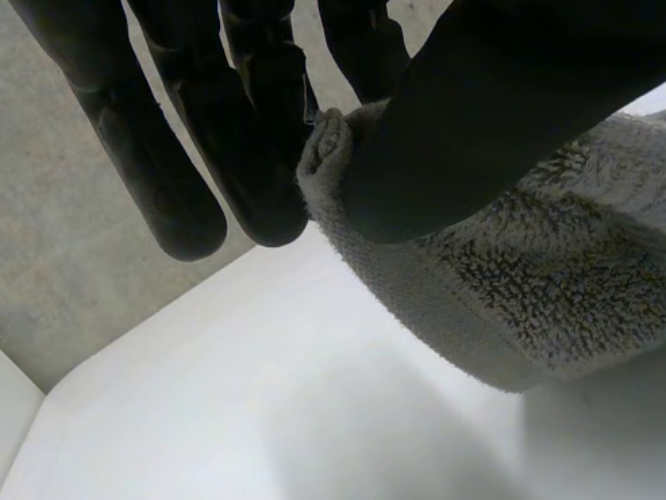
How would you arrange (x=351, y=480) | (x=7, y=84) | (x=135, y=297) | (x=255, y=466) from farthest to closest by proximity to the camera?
(x=135, y=297), (x=7, y=84), (x=255, y=466), (x=351, y=480)

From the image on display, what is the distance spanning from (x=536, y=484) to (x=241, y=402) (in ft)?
0.760

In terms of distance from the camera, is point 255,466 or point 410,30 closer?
point 255,466

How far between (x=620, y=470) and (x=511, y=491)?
0.042 m

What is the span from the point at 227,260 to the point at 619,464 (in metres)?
0.563

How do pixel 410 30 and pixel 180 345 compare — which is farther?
pixel 410 30

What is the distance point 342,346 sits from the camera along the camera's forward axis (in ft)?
1.227

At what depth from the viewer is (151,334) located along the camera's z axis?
0.621 metres

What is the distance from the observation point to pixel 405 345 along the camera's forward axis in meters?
0.334

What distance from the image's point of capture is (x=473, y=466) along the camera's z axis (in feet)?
0.757

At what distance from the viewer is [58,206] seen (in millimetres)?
629

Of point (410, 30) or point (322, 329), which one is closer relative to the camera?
point (322, 329)

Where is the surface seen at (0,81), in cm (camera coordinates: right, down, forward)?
(-36.8, -18.6, 58.2)

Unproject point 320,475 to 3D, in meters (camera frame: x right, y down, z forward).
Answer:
(-0.006, 0.119, 0.279)

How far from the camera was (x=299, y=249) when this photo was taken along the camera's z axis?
0.595 m

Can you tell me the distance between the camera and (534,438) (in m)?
0.226

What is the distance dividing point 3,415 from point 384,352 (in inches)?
18.13

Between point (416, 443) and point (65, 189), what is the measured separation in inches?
21.25

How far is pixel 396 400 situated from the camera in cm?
29.5

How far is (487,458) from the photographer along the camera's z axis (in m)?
0.231

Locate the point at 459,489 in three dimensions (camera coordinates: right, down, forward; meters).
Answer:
(0.054, 0.103, 0.225)

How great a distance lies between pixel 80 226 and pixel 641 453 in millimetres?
623

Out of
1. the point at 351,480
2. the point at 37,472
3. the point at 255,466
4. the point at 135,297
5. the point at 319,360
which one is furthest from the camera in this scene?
the point at 135,297
